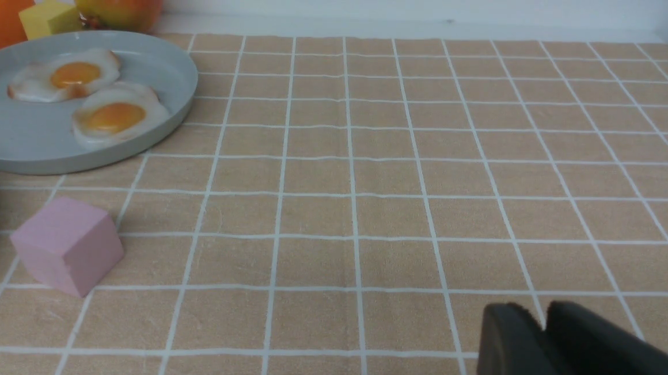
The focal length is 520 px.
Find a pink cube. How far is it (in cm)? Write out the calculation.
Pixel: (67, 244)
Edges: (35, 278), (103, 210)
Size in pixels = √((103 - 35)² + (278 - 210)²) = 96 px
Physical size ≈ 5.2 cm
Distance = focal length × physical size / size in pixels = 520 × 5.2 / 96 = 28.2 cm
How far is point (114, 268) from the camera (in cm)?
29.4
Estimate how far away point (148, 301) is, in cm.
27.9
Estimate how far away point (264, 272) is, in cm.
29.6
